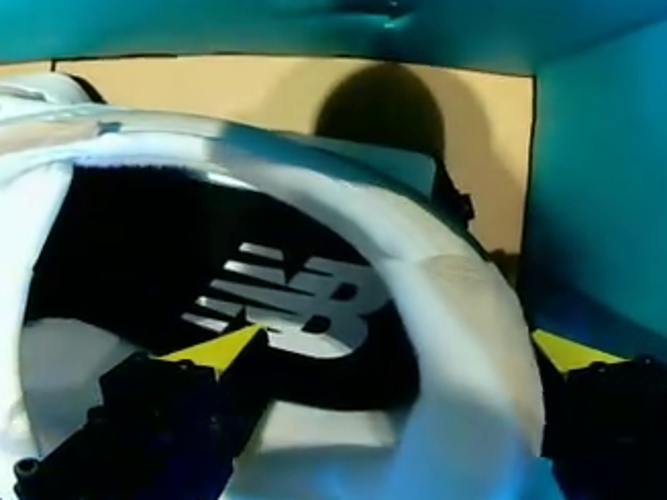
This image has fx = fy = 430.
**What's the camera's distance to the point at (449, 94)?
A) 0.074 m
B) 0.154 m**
B) 0.154 m

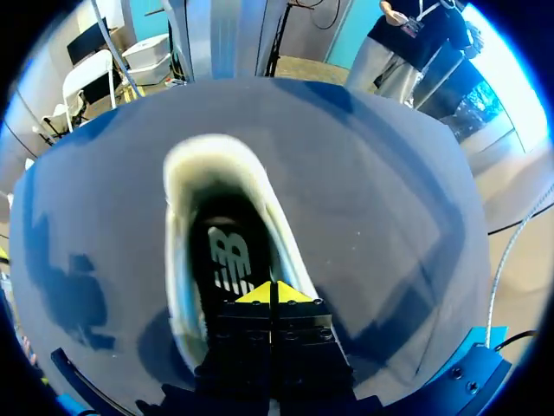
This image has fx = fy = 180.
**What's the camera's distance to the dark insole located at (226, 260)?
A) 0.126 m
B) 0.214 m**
A) 0.126 m

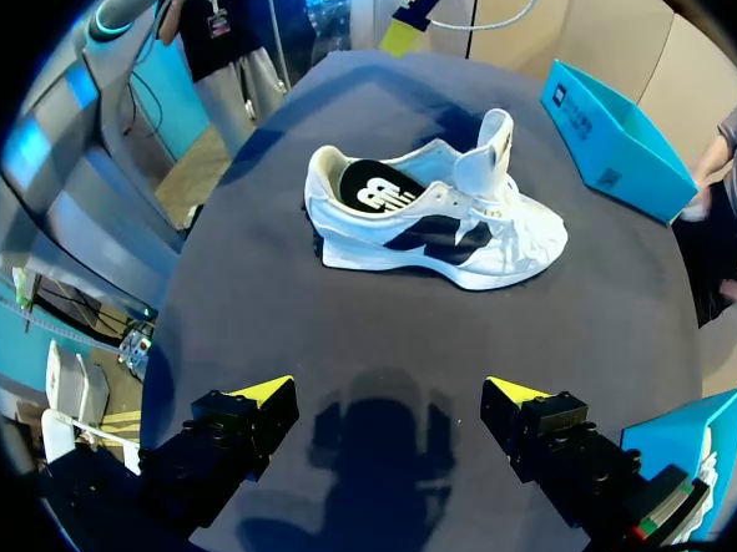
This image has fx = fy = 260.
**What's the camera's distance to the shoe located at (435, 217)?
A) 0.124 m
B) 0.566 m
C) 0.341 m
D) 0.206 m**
D) 0.206 m

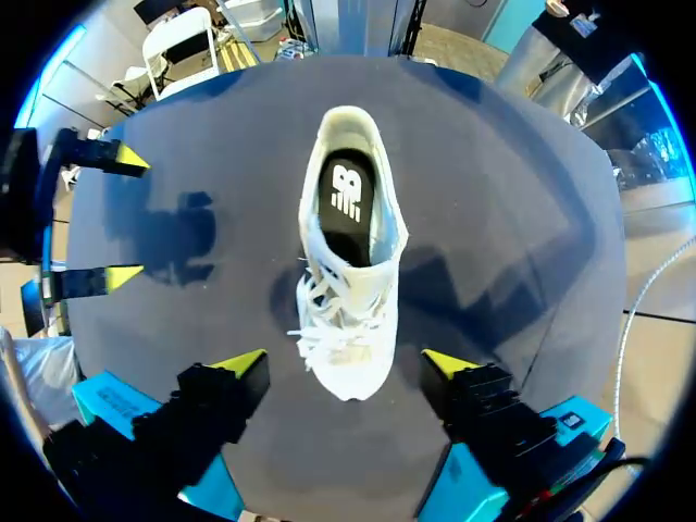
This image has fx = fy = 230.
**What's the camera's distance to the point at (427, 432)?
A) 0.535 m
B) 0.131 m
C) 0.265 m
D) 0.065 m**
C) 0.265 m

